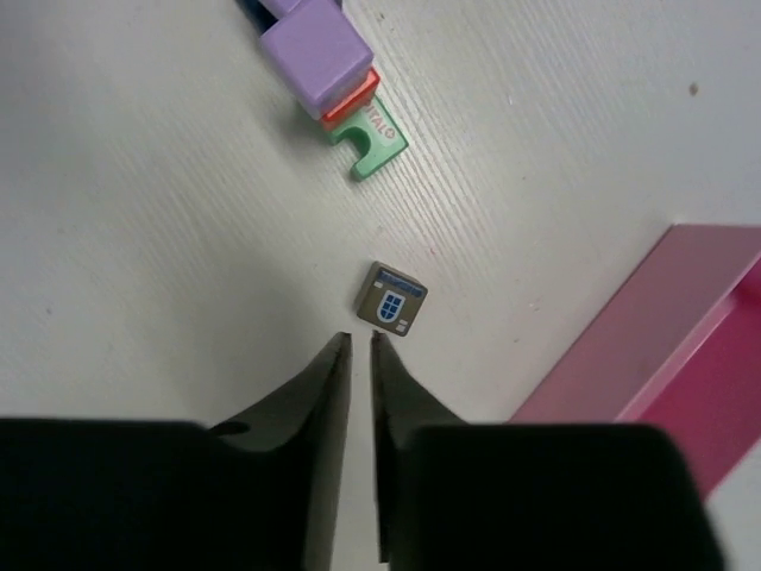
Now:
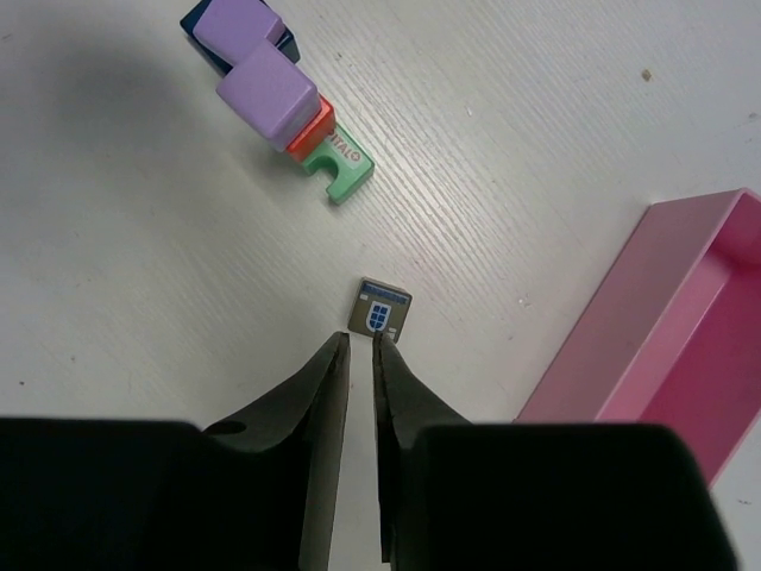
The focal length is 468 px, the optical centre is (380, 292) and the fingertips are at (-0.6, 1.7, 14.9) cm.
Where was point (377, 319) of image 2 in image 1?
[389, 309]
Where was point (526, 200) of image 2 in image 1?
[552, 202]
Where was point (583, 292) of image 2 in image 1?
[593, 303]
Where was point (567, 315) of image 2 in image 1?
[574, 325]
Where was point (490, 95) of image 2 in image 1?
[534, 86]
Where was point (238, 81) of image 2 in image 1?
[285, 36]
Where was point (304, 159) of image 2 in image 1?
[335, 129]
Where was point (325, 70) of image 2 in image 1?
[364, 30]
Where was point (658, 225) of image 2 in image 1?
[678, 247]
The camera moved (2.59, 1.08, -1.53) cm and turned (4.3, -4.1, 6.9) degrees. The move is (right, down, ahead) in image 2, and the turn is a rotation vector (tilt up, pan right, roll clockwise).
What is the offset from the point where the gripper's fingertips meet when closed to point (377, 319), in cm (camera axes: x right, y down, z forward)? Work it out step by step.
Same point in image 1: (389, 309)
Lens distortion: small
Corrected for the turn = (389, 309) rotated by (-4.3, 4.1, -6.9) degrees = (427, 341)
Parallax in x = 427 - 377 = 50 px
Pixels from centre = 427 - 380 = 47 px
Depth = (focal length * move right - pixels from centre * move ahead) / parallax = (468 * 2.59 - 47 * (-1.53)) / 50 = (1212.12 - (-71.91)) / 50 = 1284.03 / 50 = 25.7 cm
Right of the camera = (x - centre x) * depth / focal length = (377 - 380) * 25.7 / 468 = -0.2 cm
Down from the camera = (y - centre y) * depth / focal length = (319 - 292) * 25.7 / 468 = 1.5 cm
From the fingertips = (right, down, depth) - fingertips = (-0.2, 1.5, 25.7) - (-0.6, 1.7, 14.9) = (0.4, -0.2, 10.8) cm
Would the fingertips close on that exact spot? no
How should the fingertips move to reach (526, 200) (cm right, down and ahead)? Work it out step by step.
Same point in image 1: (552, 202)
Lens distortion: small
Corrected for the turn = (552, 202) rotated by (-4.3, 4.1, -6.9) degrees = (578, 214)
Parallax in x = 578 - 526 = 52 px
Pixels from centre = 578 - 380 = 198 px
Depth = (focal length * move right - pixels from centre * move ahead) / parallax = (468 * 2.59 - 198 * (-1.53)) / 52 = (1212.12 - (-302.94)) / 52 = 1515.06 / 52 = 29.1 cm
Right of the camera = (x - centre x) * depth / focal length = (526 - 380) * 29.1 / 468 = 9.1 cm
Down from the camera = (y - centre y) * depth / focal length = (200 - 292) * 29.1 / 468 = -5.7 cm
From the fingertips = (right, down, depth) - fingertips = (9.1, -5.7, 29.1) - (-0.6, 1.7, 14.9) = (9.7, -7.4, 14.2) cm
Would the fingertips close on that exact spot? no
